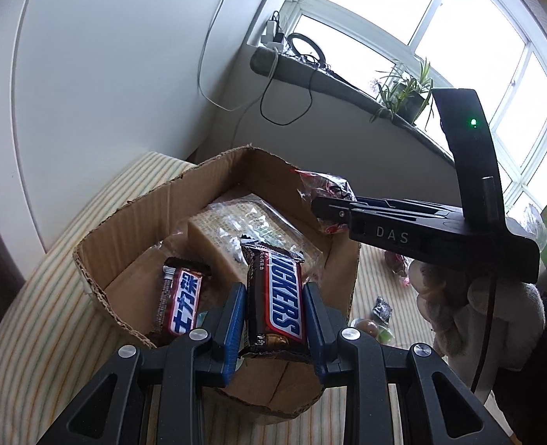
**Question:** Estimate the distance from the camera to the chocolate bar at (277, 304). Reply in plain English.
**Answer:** It's roughly 10.3 cm from the lens.

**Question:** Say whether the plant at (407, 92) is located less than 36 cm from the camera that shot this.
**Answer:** Nope

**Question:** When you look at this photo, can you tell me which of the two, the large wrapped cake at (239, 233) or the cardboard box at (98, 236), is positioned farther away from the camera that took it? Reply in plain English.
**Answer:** The large wrapped cake, by depth.

